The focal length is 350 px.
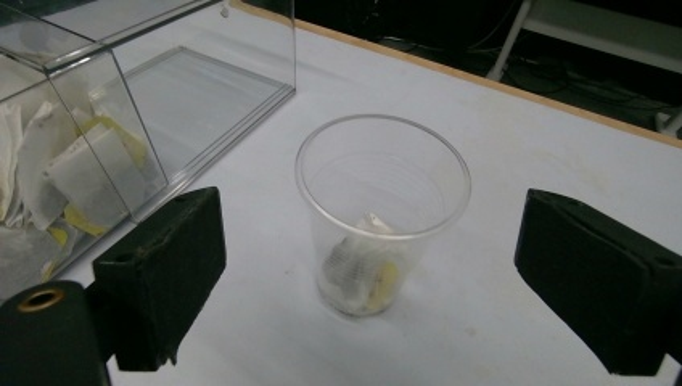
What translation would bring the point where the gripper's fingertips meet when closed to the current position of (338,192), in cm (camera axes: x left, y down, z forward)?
(1.0, -0.7, 6.5)

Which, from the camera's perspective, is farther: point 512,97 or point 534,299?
point 512,97

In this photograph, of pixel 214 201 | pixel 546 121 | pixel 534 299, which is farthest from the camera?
pixel 546 121

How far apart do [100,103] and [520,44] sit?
209.1cm

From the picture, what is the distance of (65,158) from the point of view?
0.17 metres

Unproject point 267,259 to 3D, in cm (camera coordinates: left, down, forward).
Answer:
(4.5, 4.1, 21.6)

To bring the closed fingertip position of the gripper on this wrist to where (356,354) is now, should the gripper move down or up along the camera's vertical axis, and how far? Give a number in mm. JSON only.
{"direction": "down", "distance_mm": 78}

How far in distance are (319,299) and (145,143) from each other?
0.14 meters

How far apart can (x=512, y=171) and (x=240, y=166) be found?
218 millimetres

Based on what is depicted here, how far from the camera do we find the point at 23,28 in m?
0.18

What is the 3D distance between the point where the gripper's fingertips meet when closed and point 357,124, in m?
0.06

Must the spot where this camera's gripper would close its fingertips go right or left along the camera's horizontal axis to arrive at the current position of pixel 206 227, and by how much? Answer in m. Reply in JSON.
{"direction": "left", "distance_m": 0.039}

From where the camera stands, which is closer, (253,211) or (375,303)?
(375,303)

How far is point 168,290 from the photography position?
2.54 inches

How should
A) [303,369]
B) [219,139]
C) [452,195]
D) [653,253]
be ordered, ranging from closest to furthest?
1. [653,253]
2. [452,195]
3. [303,369]
4. [219,139]

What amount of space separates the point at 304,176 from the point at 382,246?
44 millimetres

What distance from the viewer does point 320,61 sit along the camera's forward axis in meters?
0.38

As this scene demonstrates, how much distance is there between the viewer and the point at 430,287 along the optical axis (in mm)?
210

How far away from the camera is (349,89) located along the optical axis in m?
0.35

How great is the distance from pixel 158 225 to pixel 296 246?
15.7 centimetres

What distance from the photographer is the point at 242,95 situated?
0.882 ft

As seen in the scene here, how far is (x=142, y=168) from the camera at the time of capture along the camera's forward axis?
211 mm

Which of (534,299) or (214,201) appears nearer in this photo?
(214,201)

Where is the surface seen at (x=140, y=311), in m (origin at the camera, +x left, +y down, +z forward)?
(0.034, 0.020, 0.059)

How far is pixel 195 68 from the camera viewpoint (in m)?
0.22

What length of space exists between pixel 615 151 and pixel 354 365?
0.30 m

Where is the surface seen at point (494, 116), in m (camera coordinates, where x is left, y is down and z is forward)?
(-0.148, -0.073, 0.335)
